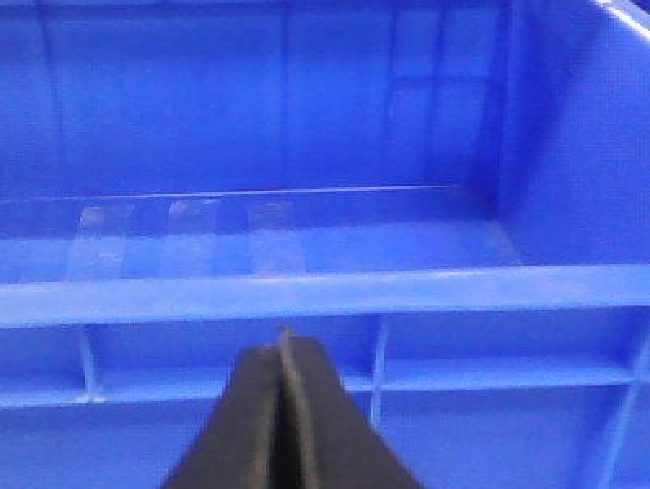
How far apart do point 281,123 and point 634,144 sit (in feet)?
0.66

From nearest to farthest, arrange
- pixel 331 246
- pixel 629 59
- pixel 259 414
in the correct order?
pixel 259 414 < pixel 629 59 < pixel 331 246

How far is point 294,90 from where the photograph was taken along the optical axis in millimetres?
448

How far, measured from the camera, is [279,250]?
43.9cm

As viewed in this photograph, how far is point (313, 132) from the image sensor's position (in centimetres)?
46.4

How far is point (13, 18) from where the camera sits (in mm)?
407

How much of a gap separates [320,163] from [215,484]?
402 millimetres

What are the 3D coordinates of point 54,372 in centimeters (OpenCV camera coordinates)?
(-6.2, 2.9, 18.4)

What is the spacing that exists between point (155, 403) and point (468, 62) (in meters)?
0.32

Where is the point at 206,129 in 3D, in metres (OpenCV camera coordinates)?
(-0.069, -0.066, 0.454)

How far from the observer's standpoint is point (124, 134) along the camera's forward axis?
1.475 ft

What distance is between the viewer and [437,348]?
0.19 meters

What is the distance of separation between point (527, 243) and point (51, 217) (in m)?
0.27

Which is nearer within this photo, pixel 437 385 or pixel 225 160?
pixel 437 385

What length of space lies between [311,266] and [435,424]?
0.747 ft

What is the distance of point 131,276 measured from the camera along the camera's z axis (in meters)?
0.42

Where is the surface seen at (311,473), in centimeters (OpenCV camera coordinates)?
(-0.1, 2.3, 8.2)

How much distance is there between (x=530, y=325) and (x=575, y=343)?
0.01 metres

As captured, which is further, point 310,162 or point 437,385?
point 310,162

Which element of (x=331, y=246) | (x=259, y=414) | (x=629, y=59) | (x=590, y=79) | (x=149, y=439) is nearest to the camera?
(x=259, y=414)

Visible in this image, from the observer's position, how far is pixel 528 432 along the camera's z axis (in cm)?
21.2

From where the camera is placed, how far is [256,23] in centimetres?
42.4

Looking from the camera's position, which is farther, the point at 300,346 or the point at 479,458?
the point at 479,458
